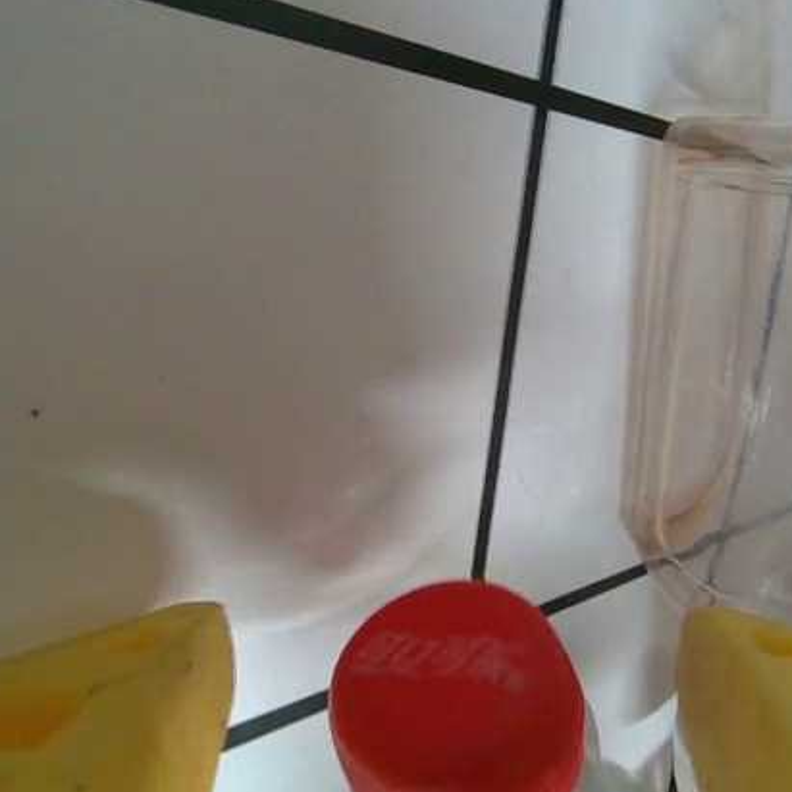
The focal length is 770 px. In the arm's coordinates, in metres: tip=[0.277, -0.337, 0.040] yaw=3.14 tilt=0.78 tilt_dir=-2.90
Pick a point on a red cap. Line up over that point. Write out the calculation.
Red cap: at (457, 698)
Spot straight below the gripper: (313, 550)
Gap right in the image ≈ -0.011 m (measured parallel to the ground, though from here the point appears right of the landing spot)
Gap up in the image ≈ 0.005 m (measured parallel to the ground, though from here the point appears below the landing spot)
Image right, in the arm's axes = (cos(yaw), sin(yaw)) = (cos(3.14), sin(3.14)) = (-1.000, 0.002)
Image up, in the arm's axes = (-sin(yaw), cos(yaw)) = (-0.002, -1.000)
Move = gap right × image right + gap up × image up = -0.011 × (-1.000, 0.002) + 0.005 × (-0.002, -1.000) = (0.011, -0.005) m
New position = tip + move = (0.277, -0.337) + (0.011, -0.005) = (0.288, -0.342) m
Distance to move = √(0.011² + (-0.005)²) = 0.012 m
Lined up to begin with (within 0.02 m)? 0.012 < 0.02, so yes
